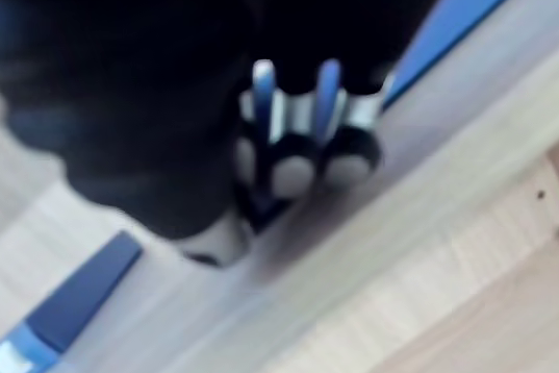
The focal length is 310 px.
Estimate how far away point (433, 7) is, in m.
0.07
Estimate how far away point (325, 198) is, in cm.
12.6
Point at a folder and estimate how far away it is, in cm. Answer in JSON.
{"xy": [73, 294], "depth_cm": 25.4}
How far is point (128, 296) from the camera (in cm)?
24.7
